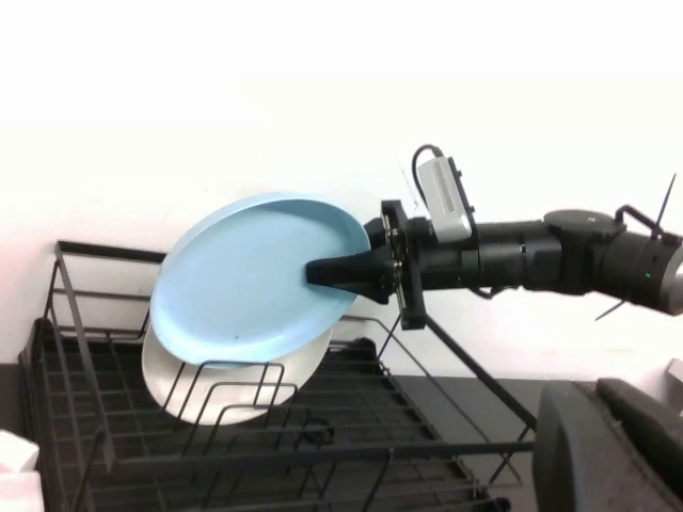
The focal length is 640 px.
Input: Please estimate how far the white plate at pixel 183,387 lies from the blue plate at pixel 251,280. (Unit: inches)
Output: 5.0in
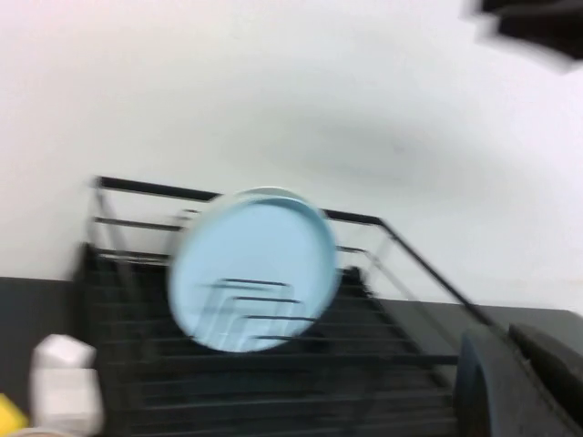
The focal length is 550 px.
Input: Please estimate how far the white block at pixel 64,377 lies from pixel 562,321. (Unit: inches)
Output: 37.5in
